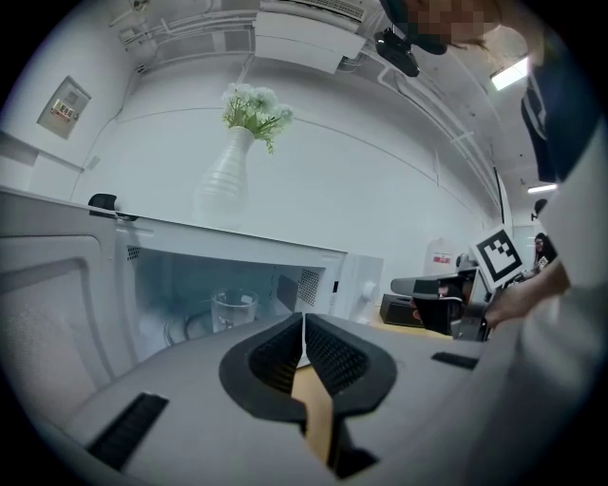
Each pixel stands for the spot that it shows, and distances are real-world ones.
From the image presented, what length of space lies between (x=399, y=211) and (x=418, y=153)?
3.505 ft

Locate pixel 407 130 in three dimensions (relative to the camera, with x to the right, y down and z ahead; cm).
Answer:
(144.7, -157.1, 142.8)

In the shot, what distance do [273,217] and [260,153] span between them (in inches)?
21.74

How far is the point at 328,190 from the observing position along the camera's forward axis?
1140mm

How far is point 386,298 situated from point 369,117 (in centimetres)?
191.8

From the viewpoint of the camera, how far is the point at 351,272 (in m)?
0.25

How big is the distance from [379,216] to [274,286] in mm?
1222

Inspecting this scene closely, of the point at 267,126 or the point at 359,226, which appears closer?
the point at 267,126

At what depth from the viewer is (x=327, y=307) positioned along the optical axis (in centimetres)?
25.4

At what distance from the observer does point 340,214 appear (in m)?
1.16

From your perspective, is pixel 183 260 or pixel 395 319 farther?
pixel 395 319

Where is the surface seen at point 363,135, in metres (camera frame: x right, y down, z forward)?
(0.638, -1.144, 1.245)

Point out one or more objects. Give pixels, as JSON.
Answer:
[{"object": "clear glass cup", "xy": [233, 311]}]

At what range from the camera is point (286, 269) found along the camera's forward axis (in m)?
0.37

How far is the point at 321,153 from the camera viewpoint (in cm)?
113.6

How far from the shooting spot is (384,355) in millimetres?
50

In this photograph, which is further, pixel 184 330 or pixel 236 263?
pixel 236 263

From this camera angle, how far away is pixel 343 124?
1196mm
